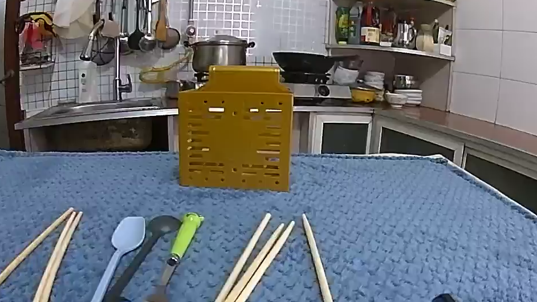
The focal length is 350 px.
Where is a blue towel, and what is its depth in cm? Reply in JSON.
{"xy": [451, 248], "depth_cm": 33.3}
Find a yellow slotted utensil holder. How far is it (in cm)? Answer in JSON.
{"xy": [235, 139], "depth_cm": 45.2}
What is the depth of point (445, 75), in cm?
175.5
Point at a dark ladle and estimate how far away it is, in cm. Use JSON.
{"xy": [143, 253], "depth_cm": 30.0}
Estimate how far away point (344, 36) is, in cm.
190.4
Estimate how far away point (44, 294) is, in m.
0.222
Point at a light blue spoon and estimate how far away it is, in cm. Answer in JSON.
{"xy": [112, 270], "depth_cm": 26.6}
